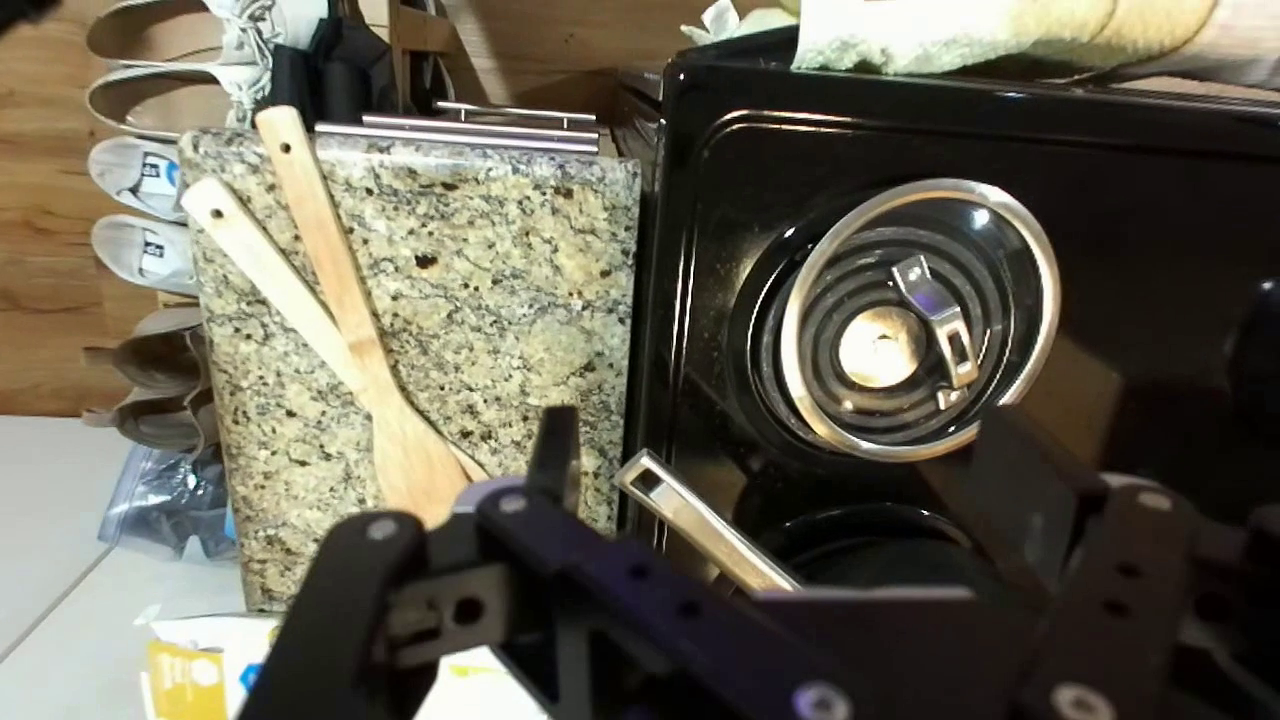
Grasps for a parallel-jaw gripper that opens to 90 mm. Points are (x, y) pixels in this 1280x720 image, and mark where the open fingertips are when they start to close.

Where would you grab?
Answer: [[896, 331], [959, 297]]

